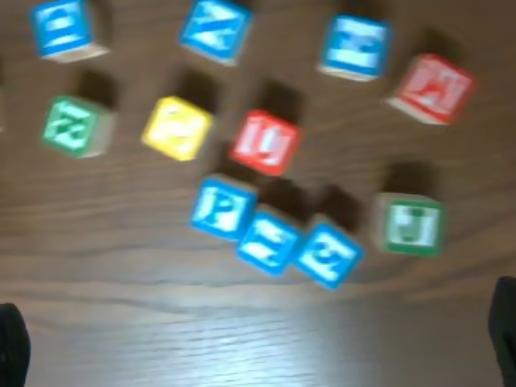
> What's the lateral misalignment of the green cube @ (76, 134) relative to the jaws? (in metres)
That's 0.102 metres left.
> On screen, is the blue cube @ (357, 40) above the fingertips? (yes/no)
Yes.
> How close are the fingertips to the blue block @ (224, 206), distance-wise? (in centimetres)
Around 17.4 centimetres to the blue block @ (224, 206).
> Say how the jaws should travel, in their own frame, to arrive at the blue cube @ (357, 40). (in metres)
The hand-frame displacement from the fingertips to the blue cube @ (357, 40) is 0.063 metres right, 0.028 metres up and 0.187 metres forward.
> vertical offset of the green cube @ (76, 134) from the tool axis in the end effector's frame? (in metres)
The gripper's vertical error to the green cube @ (76, 134), expressed in its own frame, is 0.028 metres down.
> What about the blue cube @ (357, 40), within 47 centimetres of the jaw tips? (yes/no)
yes
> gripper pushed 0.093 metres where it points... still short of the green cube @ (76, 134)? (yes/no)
yes
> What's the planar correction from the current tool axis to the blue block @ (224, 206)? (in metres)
It's 0.012 metres left and 0.064 metres down in the gripper's frame.
